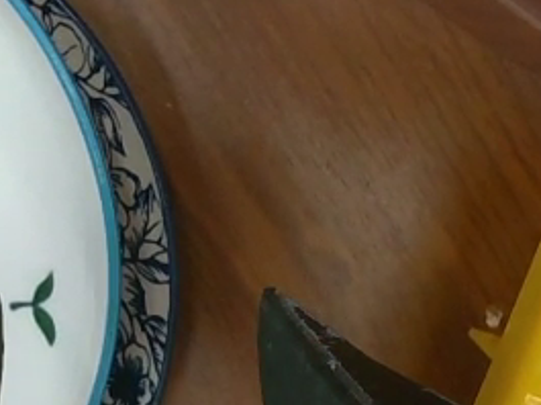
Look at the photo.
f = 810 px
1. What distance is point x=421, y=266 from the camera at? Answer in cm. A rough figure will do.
It's 23cm away.
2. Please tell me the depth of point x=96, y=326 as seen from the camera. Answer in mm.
It's roughly 192mm from the lens.
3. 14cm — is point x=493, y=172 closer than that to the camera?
no
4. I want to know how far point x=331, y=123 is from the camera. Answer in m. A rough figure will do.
Maybe 0.23m.
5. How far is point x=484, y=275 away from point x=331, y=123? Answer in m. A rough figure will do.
About 0.06m, straight-line.
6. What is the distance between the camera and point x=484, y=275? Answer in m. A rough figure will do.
It's 0.23m away.
